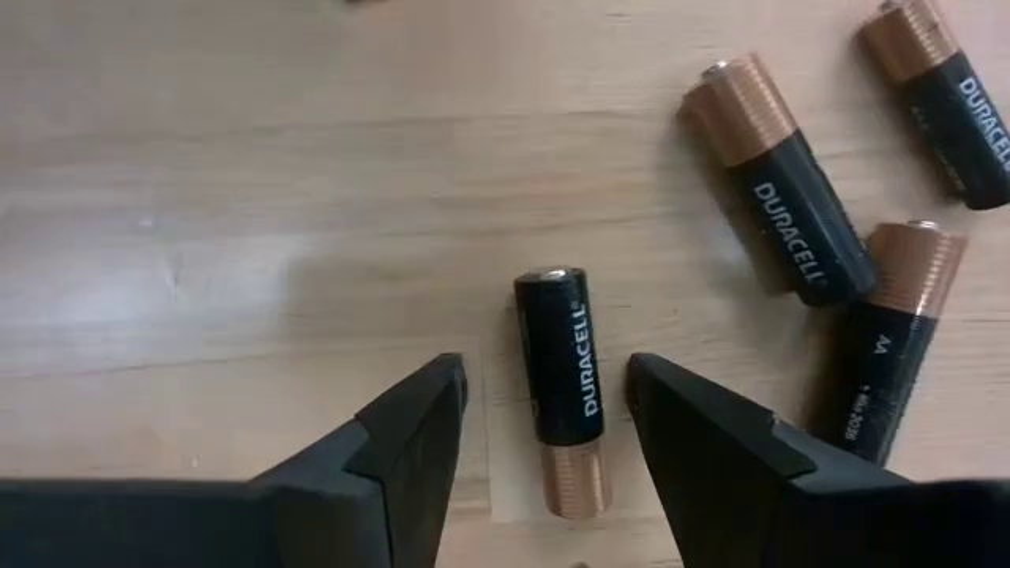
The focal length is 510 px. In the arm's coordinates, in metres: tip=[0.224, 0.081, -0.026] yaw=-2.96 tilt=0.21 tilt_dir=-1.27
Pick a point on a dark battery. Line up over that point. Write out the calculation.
Dark battery: at (889, 324)
Going straight down, the gripper lands at: (556, 377)
Error right in the picture ≈ 0.059 m
Error up in the picture ≈ 0.015 m
Picture right, in the arm's axes = (cos(yaw), sin(yaw)) = (cos(-2.96), sin(-2.96)) = (-0.984, -0.181)
Picture up, in the arm's axes = (-sin(yaw), cos(yaw)) = (0.181, -0.984)
Move = error right × picture right + error up × picture up = 0.059 × (-0.984, -0.181) + 0.015 × (0.181, -0.984) = (-0.055, -0.025) m
Goal = tip + move = (0.224, 0.081) + (-0.055, -0.025) = (0.169, 0.056) m
Length of the move = √((-0.055)² + (-0.025)²) = 0.060 m
Lined up already (within 0.02 m)? 0.060 ≥ 0.02, so no
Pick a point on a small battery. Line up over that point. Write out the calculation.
Small battery: at (553, 292)
Going straight down, the gripper lands at: (556, 377)
Error right in the picture ≈ -0.001 m
Error up in the picture ≈ 0.022 m
Picture right, in the arm's axes = (cos(yaw), sin(yaw)) = (cos(-2.96), sin(-2.96)) = (-0.984, -0.181)
Picture up, in the arm's axes = (-sin(yaw), cos(yaw)) = (0.181, -0.984)
Move = error right × picture right + error up × picture up = -0.001 × (-0.984, -0.181) + 0.022 × (0.181, -0.984) = (0.005, -0.021) m
Goal = tip + move = (0.224, 0.081) + (0.005, -0.021) = (0.229, 0.060) m
Length of the move = √(0.005² + (-0.021)²) = 0.022 m
Lined up already (within 0.02 m)? 0.022 ≥ 0.02, so no
